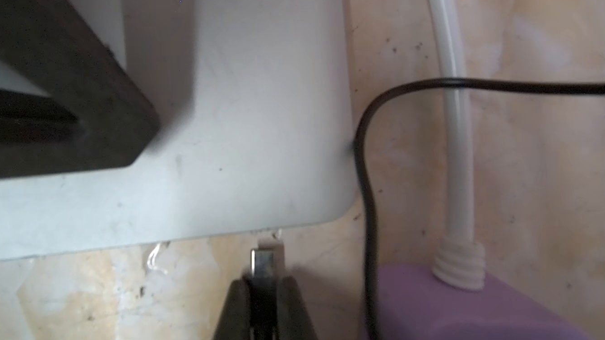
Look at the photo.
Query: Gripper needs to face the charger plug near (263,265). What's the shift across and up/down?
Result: right by 0.0 inches, up by 0.4 inches
